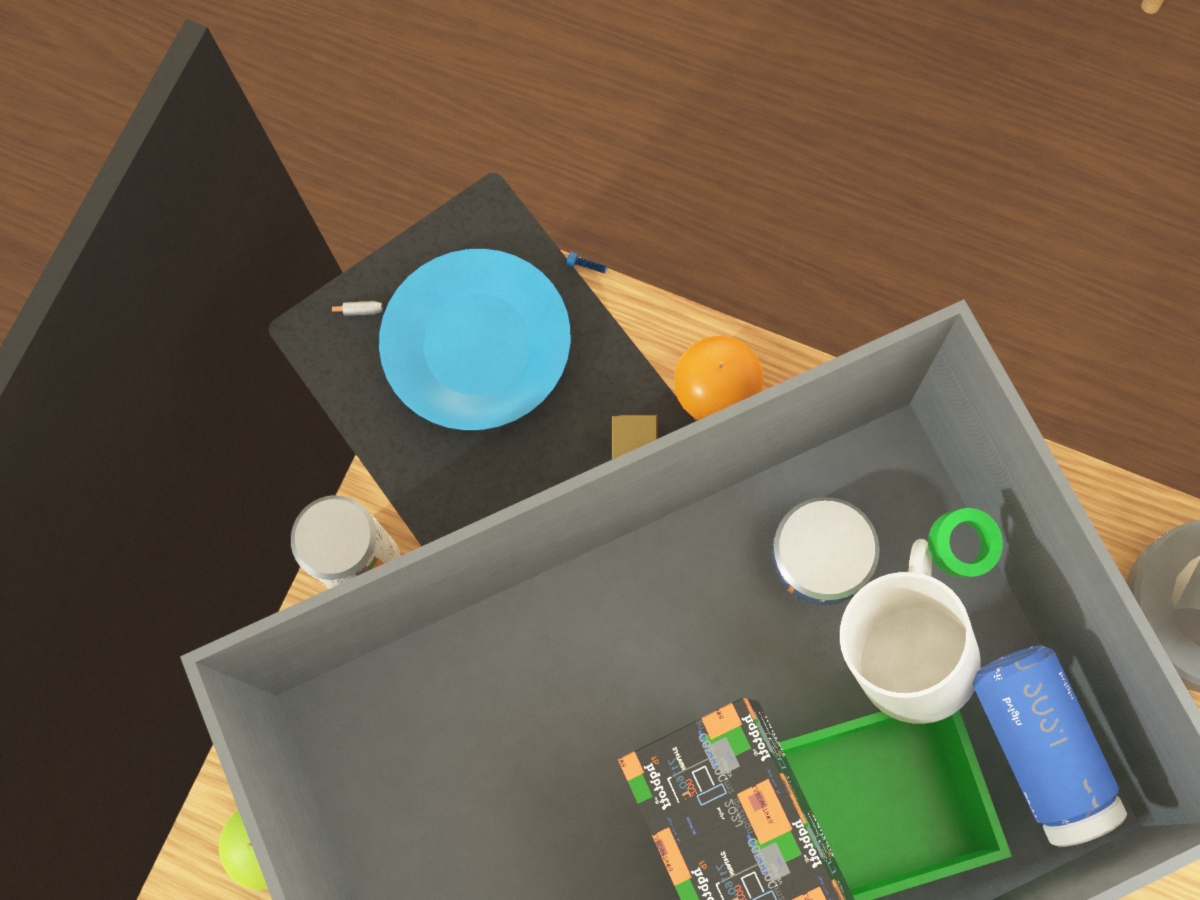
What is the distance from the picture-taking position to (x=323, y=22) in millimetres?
2398

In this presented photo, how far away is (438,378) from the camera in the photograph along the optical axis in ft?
4.153

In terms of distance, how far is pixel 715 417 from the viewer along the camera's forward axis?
1.021 meters

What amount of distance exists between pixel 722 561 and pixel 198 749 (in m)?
0.944

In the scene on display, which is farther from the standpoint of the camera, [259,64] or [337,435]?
[259,64]

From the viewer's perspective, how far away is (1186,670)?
1143mm

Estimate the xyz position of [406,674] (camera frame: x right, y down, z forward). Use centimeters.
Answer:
(-15.9, 18.5, 120.0)

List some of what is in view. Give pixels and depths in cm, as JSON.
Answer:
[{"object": "can", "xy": [825, 551], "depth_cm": 117.7}, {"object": "mug", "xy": [911, 643], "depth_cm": 111.1}]

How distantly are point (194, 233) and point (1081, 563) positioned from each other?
0.807 metres

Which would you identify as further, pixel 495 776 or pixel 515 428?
pixel 515 428

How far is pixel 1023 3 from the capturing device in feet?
7.725

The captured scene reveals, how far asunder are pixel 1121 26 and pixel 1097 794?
1.680m

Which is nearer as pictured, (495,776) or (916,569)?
(916,569)

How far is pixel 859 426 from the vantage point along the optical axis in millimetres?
1238

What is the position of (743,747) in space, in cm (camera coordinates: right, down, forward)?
(10.2, 21.1, 103.4)

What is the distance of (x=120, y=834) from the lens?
1.721 meters

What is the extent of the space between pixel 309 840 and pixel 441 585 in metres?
0.212

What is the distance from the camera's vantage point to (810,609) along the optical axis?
1.200 meters
